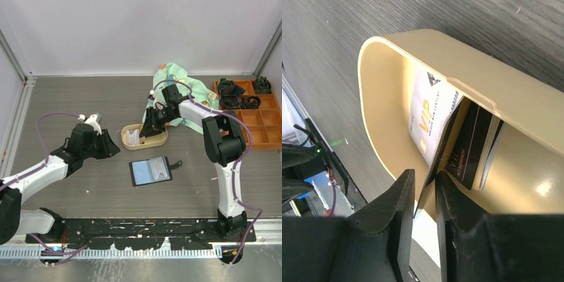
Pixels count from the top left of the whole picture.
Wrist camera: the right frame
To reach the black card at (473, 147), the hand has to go right.
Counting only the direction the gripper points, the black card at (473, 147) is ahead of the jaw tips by 1.6 centimetres.
